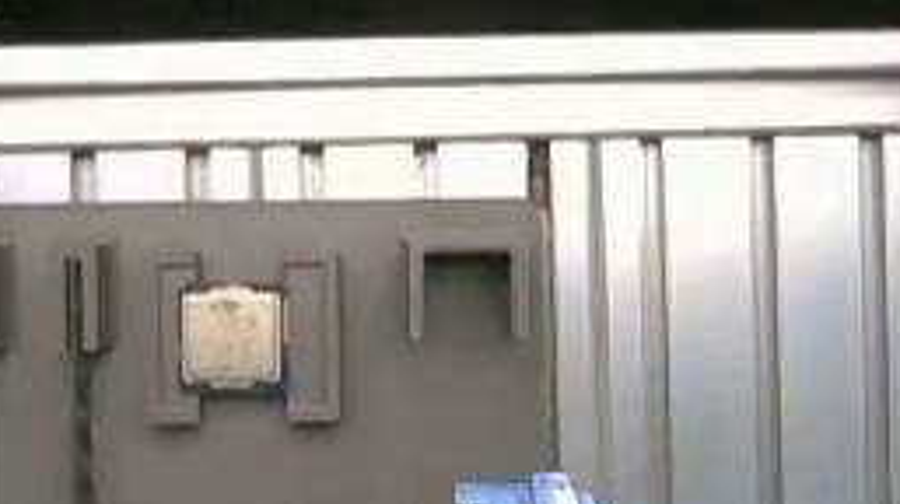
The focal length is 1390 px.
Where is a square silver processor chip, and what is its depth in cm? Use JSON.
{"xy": [236, 327], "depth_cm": 46.6}
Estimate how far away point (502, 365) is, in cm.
48.3
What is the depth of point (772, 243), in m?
0.497
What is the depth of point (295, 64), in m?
0.486
